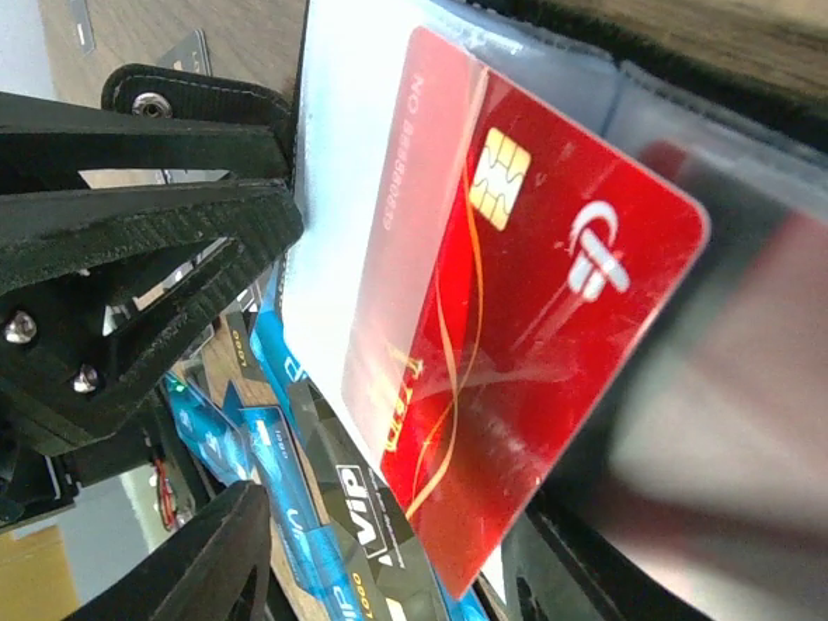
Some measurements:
Does nudging the dark VIP card @ 87,30 toward the right edge of the picture mean closing in on the red card @ 570,243 sideways?
Yes

Assuming they are the same real size, which would fill less of this camera's frame, the red card @ 570,243 or the dark VIP card @ 87,30?
The dark VIP card

Always grabbing the leftmost remaining item in view, which of the red card @ 570,243 or the dark VIP card @ 87,30 gets picked second?
The red card

If the gripper always grabs whichever remaining object is closest to the camera, would it grab the red card @ 570,243 later than the dark VIP card @ 87,30?
No

If y increases upward from the bottom of the image, is the y of the red card @ 570,243 minus the y of the dark VIP card @ 87,30 negative or positive?
Negative

